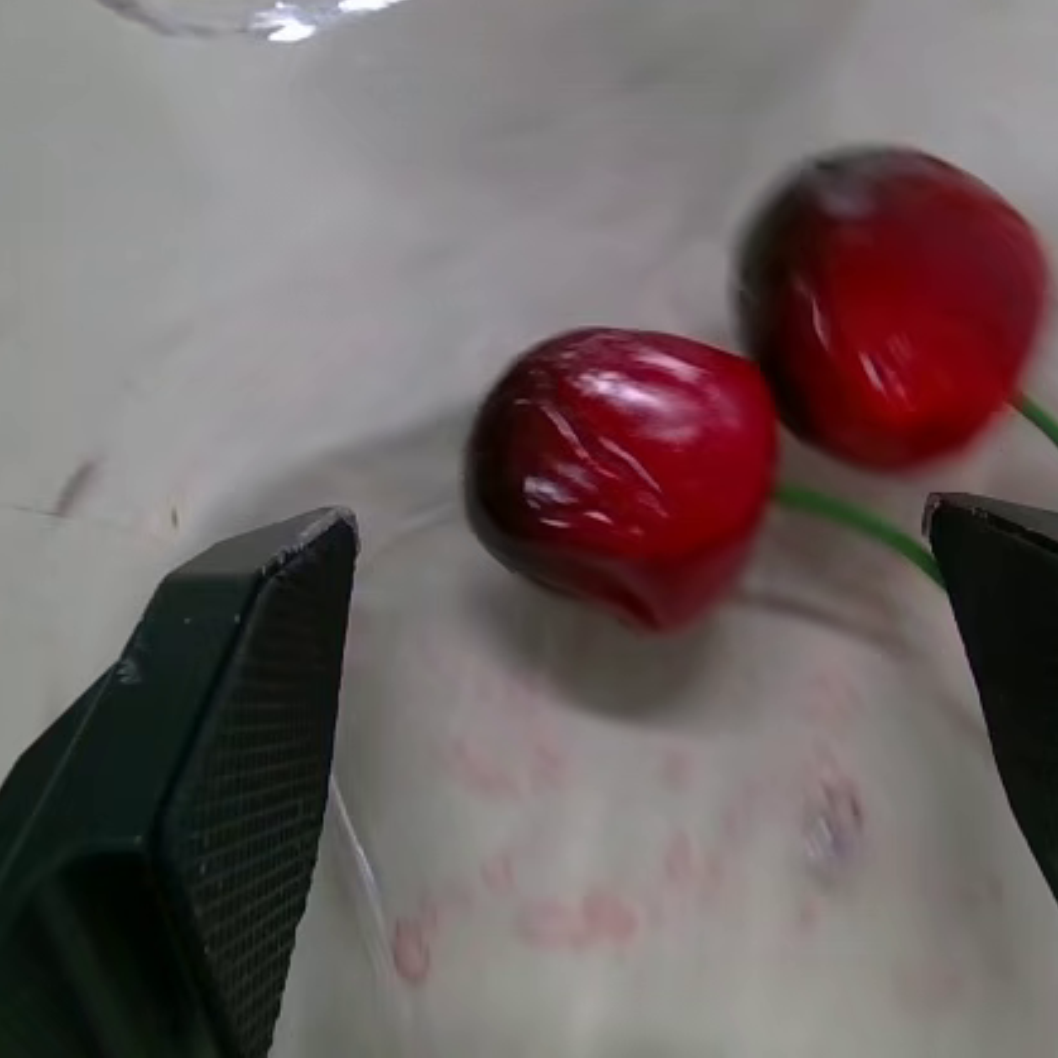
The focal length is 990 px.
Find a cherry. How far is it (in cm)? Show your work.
Location: (622, 445)
Edges: (483, 406), (758, 521)
Size in the image = √((758 − 483)² + (521 − 406)²) = 298 px
True size ≈ 3.1 cm
Distance from the camera = focal length × true size / size in the image = 990 × 3.1 / 298 = 10.3 cm
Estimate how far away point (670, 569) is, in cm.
9.9
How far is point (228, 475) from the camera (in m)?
0.125
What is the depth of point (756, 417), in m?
0.102
